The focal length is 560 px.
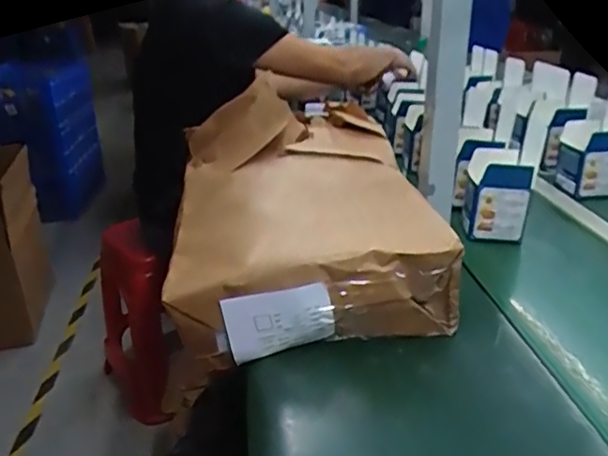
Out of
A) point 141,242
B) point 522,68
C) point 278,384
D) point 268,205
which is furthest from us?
point 141,242

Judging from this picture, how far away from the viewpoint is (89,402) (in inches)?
53.32

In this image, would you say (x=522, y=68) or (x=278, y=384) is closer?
(x=278, y=384)

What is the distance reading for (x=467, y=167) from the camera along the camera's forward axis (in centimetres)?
88.3

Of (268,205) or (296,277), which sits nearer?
(296,277)

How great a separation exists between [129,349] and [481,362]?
4.146 ft

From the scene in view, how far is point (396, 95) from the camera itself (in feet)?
3.888

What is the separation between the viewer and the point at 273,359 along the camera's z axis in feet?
1.976

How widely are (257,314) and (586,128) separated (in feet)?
2.466

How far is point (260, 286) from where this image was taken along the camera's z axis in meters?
0.584

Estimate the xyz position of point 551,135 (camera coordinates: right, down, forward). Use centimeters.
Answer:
(46.0, -17.2, 104.4)

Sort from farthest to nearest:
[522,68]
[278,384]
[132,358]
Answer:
[132,358]
[522,68]
[278,384]

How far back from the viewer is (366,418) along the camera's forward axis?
0.567m

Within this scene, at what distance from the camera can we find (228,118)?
865 mm

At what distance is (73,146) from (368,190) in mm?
1818

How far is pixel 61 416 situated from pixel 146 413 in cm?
20.5

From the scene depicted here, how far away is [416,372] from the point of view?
0.598m

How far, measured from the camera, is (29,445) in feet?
4.372

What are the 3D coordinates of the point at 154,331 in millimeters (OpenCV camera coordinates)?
(-435, 301, 1633)

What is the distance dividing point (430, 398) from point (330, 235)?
0.197 m

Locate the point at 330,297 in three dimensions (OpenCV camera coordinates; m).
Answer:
(0.028, 0.073, 0.586)

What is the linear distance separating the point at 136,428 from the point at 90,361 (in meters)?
0.376

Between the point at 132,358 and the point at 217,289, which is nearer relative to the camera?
the point at 217,289
